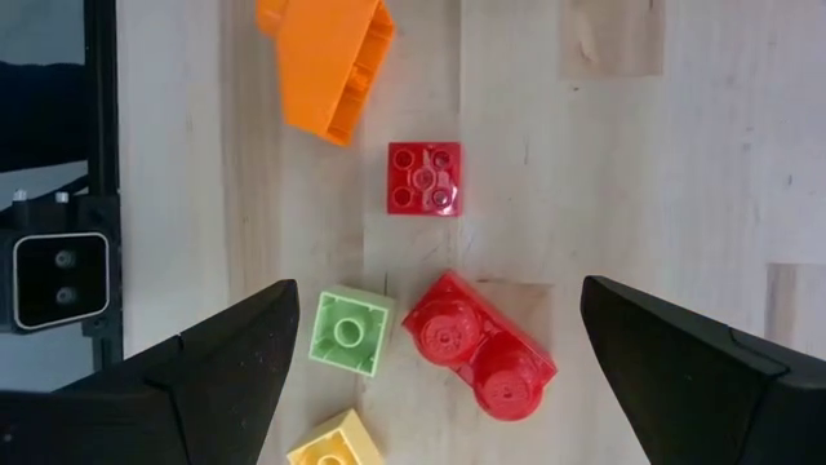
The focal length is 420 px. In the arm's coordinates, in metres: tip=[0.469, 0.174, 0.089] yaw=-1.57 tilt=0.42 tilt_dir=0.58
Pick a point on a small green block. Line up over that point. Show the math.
Small green block: at (354, 310)
Going straight down, the gripper lands at: (479, 267)
Error right in the image ≈ -0.053 m
Error up in the image ≈ -0.018 m
Image right, in the arm's axes = (cos(yaw), sin(yaw)) = (cos(-1.57), sin(-1.57)) = (0.001, -1.000)
Image up, in the arm's axes = (-sin(yaw), cos(yaw)) = (1.000, 0.001)
Move = error right × image right + error up × image up = -0.053 × (0.001, -1.000) + (-0.018) × (1.000, 0.001) = (-0.018, 0.053) m
Goal = tip + move = (0.469, 0.174) + (-0.018, 0.053) = (0.451, 0.227) m
Distance to move = √((-0.018)² + 0.053²) = 0.056 m
Lined up before moving (within 0.02 m)? 0.056 ≥ 0.02, so no
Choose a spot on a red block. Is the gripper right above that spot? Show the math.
Red block: at (471, 341)
Going straight down, the gripper lands at: (479, 267)
Error right in the image ≈ -0.001 m
Error up in the image ≈ -0.026 m
Image right, in the arm's axes = (cos(yaw), sin(yaw)) = (cos(-1.57), sin(-1.57)) = (0.001, -1.000)
Image up, in the arm's axes = (-sin(yaw), cos(yaw)) = (1.000, 0.001)
Move = error right × image right + error up × image up = -0.001 × (0.001, -1.000) + (-0.026) × (1.000, 0.001) = (-0.026, 0.001) m
Goal = tip + move = (0.469, 0.174) + (-0.026, 0.001) = (0.443, 0.175) m
Distance to move = √((-0.026)² + 0.001²) = 0.026 m
Lined up (within 0.02 m)? 0.026 ≥ 0.02, so no
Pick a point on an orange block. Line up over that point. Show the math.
Orange block: at (331, 34)
Going straight down, the gripper lands at: (479, 267)
Error right in the image ≈ -0.057 m
Error up in the image ≈ 0.098 m
Image right, in the arm's axes = (cos(yaw), sin(yaw)) = (cos(-1.57), sin(-1.57)) = (0.001, -1.000)
Image up, in the arm's axes = (-sin(yaw), cos(yaw)) = (1.000, 0.001)
Move = error right × image right + error up × image up = -0.057 × (0.001, -1.000) + 0.098 × (1.000, 0.001) = (0.098, 0.057) m
Goal = tip + move = (0.469, 0.174) + (0.098, 0.057) = (0.567, 0.231) m
Distance to move = √(0.098² + 0.057²) = 0.113 m
Lined up before moving (within 0.02 m)? 0.113 ≥ 0.02, so no
